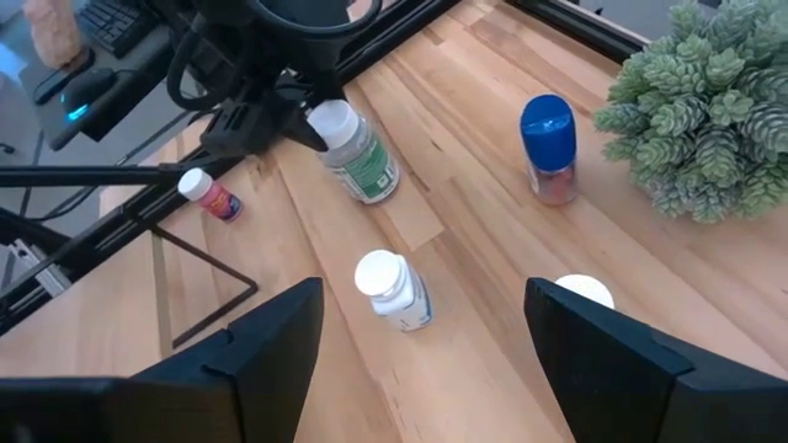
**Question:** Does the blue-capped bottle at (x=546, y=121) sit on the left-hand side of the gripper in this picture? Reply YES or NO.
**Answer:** NO.

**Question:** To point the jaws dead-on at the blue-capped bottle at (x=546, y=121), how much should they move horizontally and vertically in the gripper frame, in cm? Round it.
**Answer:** right 11 / up 2

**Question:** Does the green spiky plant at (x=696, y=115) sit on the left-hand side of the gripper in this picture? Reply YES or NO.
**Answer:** NO.

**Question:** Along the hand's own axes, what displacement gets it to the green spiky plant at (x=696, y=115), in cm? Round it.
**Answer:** right 17 / up 3 / forward 15

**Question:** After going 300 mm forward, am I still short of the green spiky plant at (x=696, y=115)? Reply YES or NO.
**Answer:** NO.

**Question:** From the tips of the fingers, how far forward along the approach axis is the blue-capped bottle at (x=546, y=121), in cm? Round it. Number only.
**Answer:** 22

